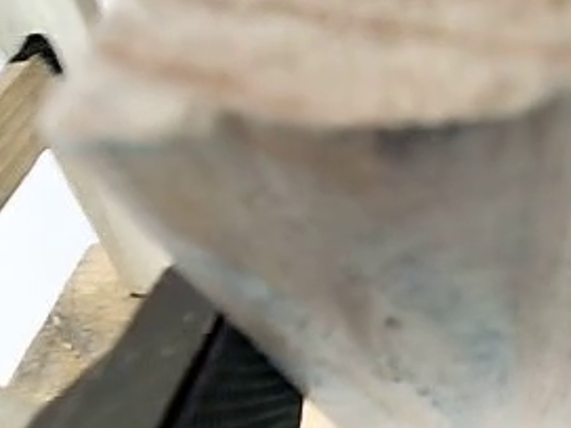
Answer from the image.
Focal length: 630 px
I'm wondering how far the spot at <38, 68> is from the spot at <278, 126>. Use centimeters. 17.3 cm.
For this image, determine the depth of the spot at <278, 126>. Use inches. 1.9 in.
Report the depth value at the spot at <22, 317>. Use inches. 13.9 in.
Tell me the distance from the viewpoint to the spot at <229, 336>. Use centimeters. 6.8 cm.
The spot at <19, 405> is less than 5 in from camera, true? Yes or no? No.
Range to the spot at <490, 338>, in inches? 2.4 in.
